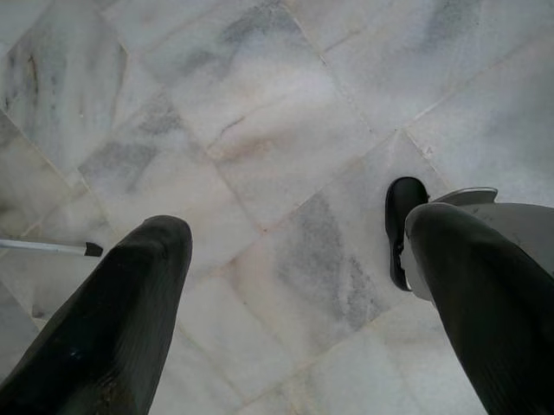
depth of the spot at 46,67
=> 73.8 centimetres.
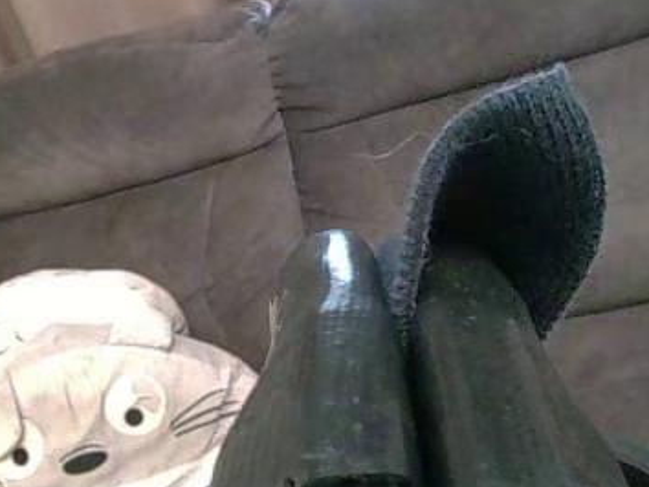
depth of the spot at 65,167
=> 104.3 centimetres.
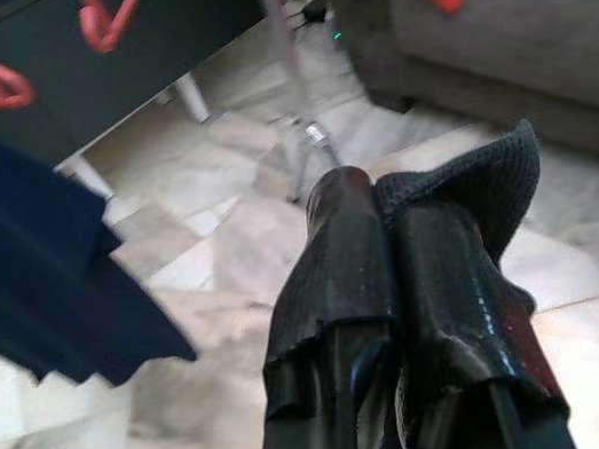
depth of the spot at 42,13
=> 97.1 centimetres.
